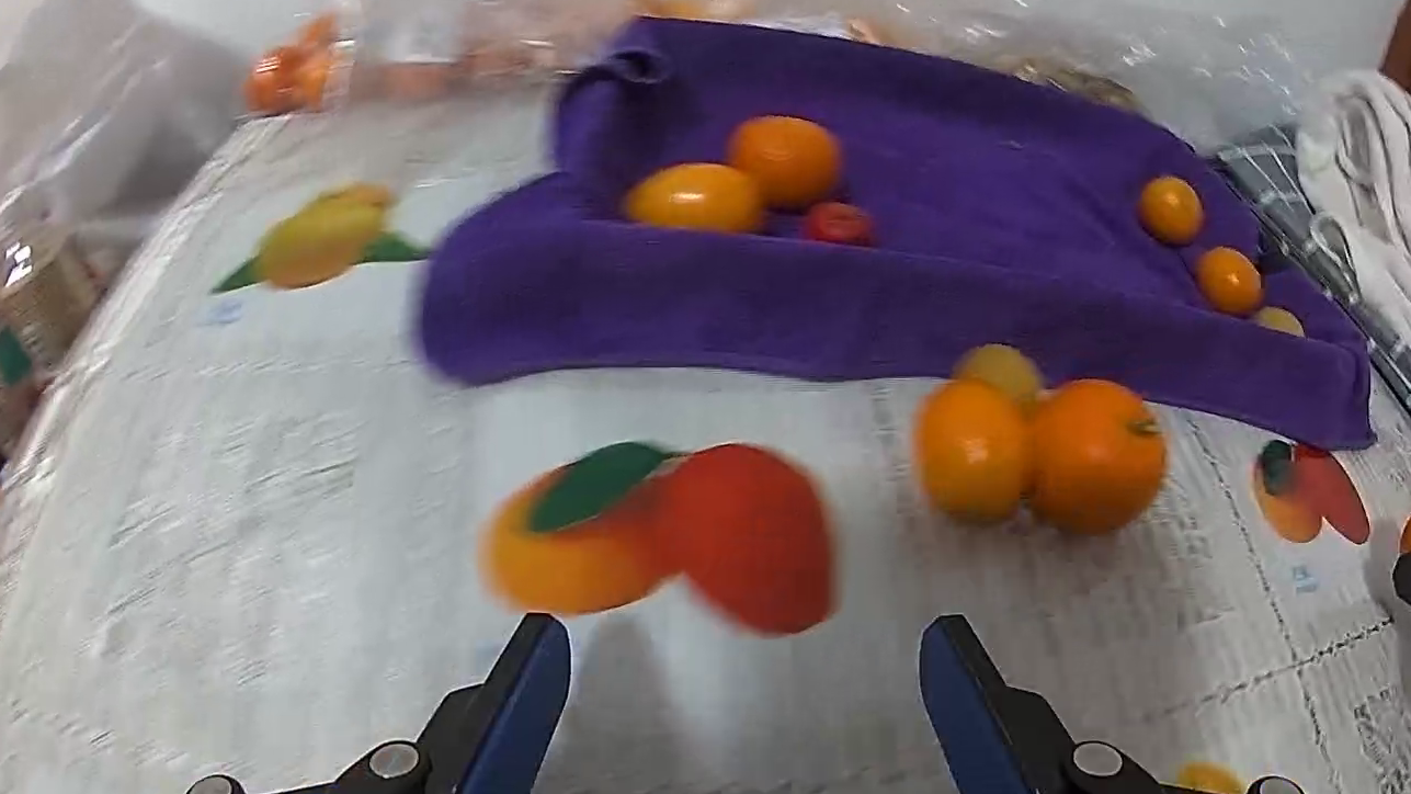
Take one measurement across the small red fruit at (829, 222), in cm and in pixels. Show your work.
Real size ≈ 2.3 cm
Edge pixels: (803, 221), (872, 225)
Apparent size = √((872 - 803)² + (225 - 221)²) = 69 px
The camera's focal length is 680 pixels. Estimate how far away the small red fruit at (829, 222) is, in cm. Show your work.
Distance from the camera = focal length × real size / apparent size = 680 × 2.3 / 69 = 22.7 cm
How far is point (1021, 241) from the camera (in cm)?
25.4
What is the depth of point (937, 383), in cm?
20.0
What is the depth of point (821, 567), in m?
0.156
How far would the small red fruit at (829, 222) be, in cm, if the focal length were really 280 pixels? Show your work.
Distance from the camera = focal length × real size / apparent size = 280 × 2.3 / 69 = 9.3 cm
